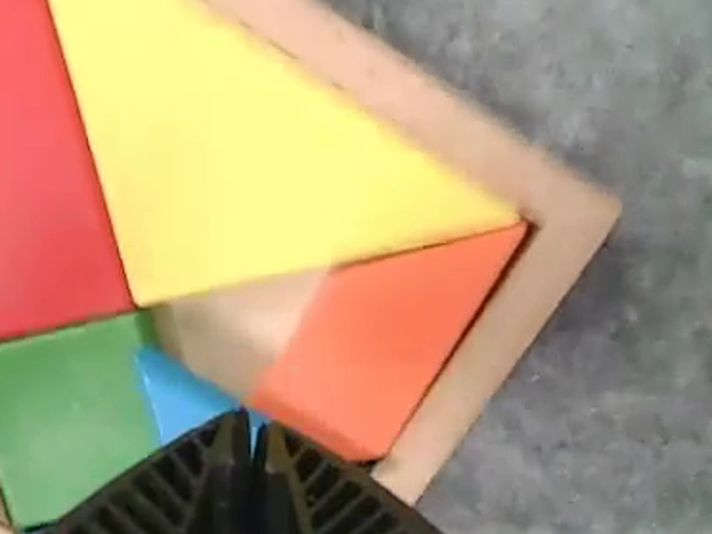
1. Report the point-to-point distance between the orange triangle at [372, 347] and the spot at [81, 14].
7.4 centimetres
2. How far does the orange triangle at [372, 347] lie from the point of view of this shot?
15.2 centimetres
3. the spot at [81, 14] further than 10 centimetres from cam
yes
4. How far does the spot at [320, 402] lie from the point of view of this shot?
15.4 centimetres
